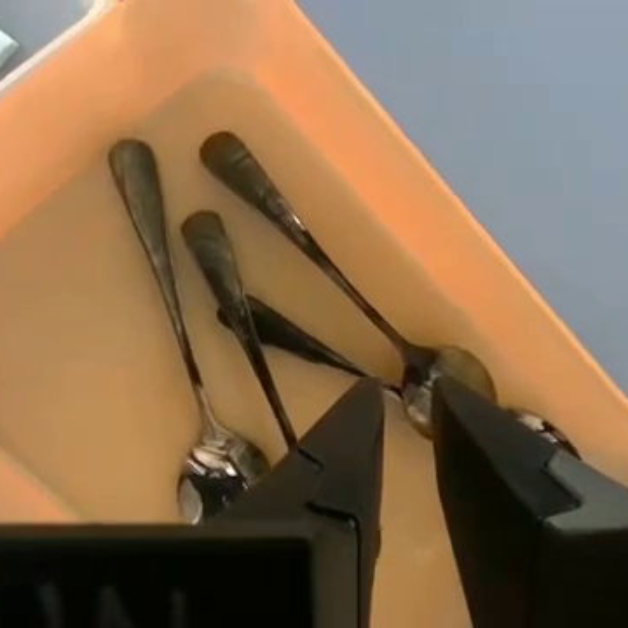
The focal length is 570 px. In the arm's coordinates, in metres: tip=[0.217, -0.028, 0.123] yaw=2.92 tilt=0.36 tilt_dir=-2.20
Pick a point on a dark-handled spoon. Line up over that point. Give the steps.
Dark-handled spoon: pixel (225, 464)
Where the gripper would land: (347, 349)
Offset right in the picture ~ -0.049 m
Offset up in the picture ~ -0.043 m
Picture right, in the arm's axes = (cos(yaw), sin(yaw)) = (cos(2.92), sin(2.92)) = (-0.976, 0.220)
Picture up, in the arm's axes = (-sin(yaw), cos(yaw)) = (-0.220, -0.976)
Move = offset right * picture right + offset up * picture up = -0.049 * (-0.976, 0.220) + (-0.043) * (-0.220, -0.976) = (0.057, 0.031) m
Target = tip + move = (0.217, -0.028) + (0.057, 0.031) = (0.274, 0.003) m
Length of the move = sqrt(0.057**2 + 0.031**2) = 0.065 m
Lined up to begin with (within 0.02 m)? 0.065 >= 0.02, so no
